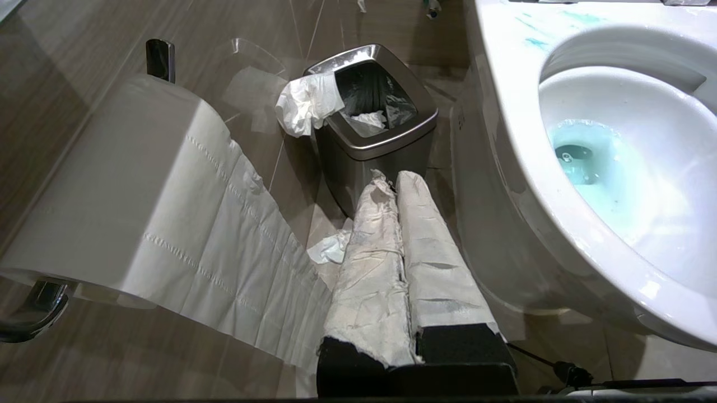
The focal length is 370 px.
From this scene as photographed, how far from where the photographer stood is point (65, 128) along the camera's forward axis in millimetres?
220

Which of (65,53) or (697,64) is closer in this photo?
(65,53)

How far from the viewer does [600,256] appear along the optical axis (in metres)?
0.342

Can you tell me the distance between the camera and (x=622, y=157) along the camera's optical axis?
1.920 ft

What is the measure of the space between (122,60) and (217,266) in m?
0.164

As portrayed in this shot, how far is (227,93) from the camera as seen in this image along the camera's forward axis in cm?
40.2

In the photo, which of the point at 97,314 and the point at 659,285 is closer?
the point at 97,314

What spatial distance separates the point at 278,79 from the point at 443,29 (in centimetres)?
60.9

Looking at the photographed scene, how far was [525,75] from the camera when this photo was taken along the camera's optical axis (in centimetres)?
46.1

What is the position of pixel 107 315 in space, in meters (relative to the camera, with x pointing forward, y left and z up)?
(0.272, 0.189, -0.080)

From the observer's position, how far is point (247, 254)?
26.0 cm

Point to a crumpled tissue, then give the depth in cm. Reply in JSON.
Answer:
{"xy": [305, 103], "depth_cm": 59.8}

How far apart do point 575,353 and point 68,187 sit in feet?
2.615

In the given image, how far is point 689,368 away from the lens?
0.669 metres

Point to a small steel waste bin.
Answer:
(372, 131)

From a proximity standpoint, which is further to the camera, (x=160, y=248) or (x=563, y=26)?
(x=563, y=26)

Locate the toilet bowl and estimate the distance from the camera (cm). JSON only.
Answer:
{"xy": [503, 139], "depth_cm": 43.3}

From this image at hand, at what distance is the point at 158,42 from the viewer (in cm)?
19.4

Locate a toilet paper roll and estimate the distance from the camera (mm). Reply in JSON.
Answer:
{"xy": [111, 184], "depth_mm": 164}

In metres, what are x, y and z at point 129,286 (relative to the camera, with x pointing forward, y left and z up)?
(0.157, 0.099, -0.034)

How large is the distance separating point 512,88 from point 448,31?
2.010ft
